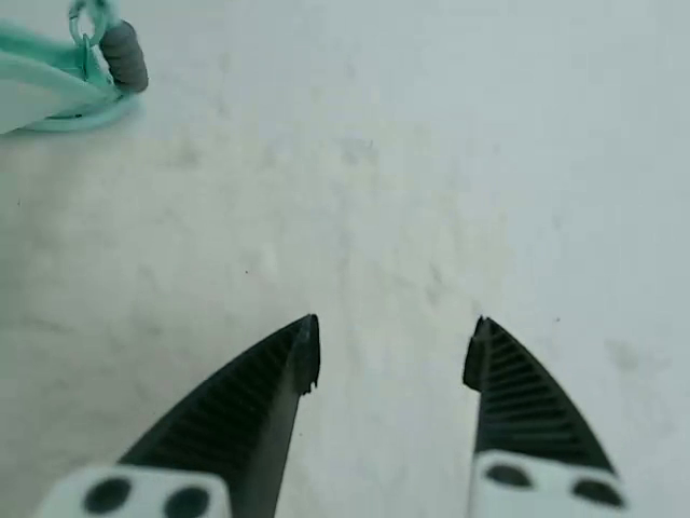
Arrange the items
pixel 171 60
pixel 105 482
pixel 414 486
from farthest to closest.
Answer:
pixel 171 60
pixel 414 486
pixel 105 482

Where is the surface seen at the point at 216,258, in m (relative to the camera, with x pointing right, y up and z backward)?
(-0.061, -0.003, -0.242)

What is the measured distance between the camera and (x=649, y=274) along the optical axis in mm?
239

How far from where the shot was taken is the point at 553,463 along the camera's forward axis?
0.256 ft

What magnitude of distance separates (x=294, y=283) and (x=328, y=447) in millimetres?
75

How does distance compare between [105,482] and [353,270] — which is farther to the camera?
[353,270]

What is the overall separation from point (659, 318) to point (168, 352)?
0.229 m

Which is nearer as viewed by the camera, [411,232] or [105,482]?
[105,482]

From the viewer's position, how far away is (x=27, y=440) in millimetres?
210

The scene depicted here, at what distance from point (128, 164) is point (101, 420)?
0.129m

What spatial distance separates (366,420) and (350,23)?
227mm

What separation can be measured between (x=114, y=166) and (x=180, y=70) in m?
0.070

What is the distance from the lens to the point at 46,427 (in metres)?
0.212

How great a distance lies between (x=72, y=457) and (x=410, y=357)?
0.151m

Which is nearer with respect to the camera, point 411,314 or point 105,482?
point 105,482

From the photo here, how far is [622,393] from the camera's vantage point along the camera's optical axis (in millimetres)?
218

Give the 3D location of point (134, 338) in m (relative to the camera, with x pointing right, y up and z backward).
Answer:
(-0.095, -0.040, -0.227)

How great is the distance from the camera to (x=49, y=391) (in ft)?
0.715

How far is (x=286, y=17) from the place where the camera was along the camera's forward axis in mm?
298

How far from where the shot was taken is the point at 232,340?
8.91 inches

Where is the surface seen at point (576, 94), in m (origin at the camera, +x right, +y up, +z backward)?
(0.135, 0.090, -0.279)

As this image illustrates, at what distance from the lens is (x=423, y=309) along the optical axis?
233 mm

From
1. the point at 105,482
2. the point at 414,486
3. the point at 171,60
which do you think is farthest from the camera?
the point at 171,60
